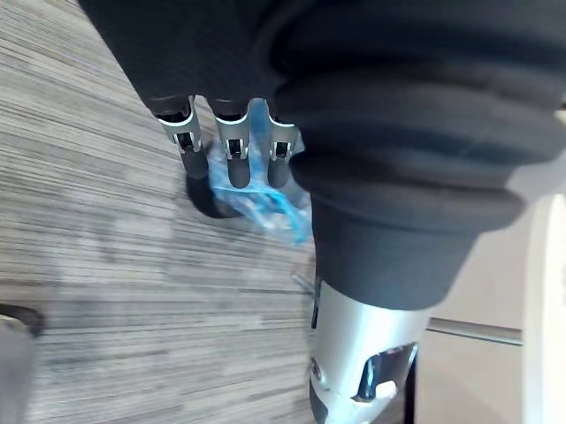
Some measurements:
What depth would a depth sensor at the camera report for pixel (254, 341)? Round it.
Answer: about 28 inches
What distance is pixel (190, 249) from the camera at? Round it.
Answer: about 24 inches
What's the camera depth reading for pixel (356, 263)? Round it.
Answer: about 3 inches
